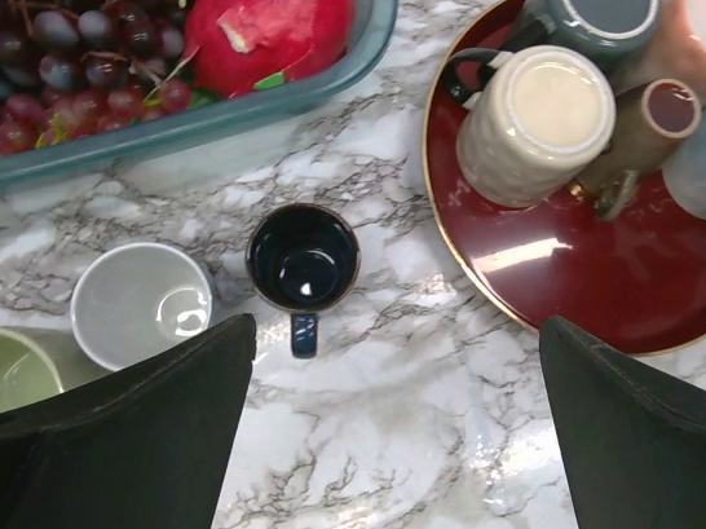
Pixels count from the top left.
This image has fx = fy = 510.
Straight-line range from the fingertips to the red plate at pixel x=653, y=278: 32 centimetres.
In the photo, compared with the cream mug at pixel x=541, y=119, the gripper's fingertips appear lower.
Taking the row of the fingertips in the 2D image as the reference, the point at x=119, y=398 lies below it.
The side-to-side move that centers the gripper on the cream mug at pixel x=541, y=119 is 8 centimetres to the right.
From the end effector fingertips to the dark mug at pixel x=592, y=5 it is 28 centimetres.
